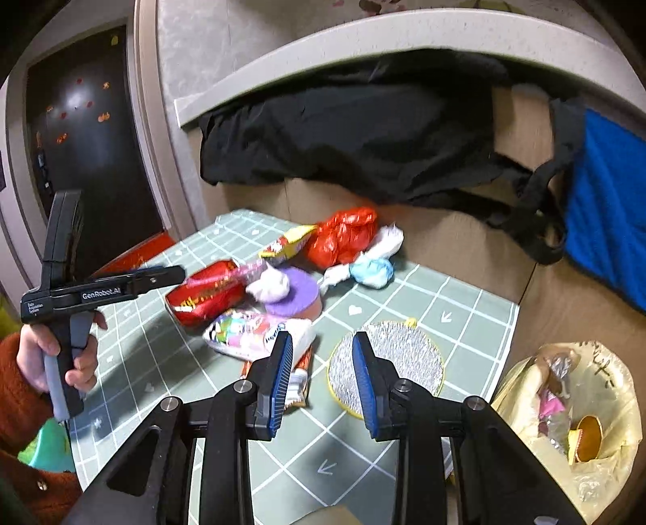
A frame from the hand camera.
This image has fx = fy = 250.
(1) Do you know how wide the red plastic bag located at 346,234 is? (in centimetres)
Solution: Something like 9.7 cm.
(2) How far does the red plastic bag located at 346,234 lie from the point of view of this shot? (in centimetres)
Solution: Somewhere near 31.3 cm.
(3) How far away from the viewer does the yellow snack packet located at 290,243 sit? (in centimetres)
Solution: Somewhere near 30.7 cm.
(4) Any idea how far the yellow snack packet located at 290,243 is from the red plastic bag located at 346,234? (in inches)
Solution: Roughly 2.8 in in a straight line.
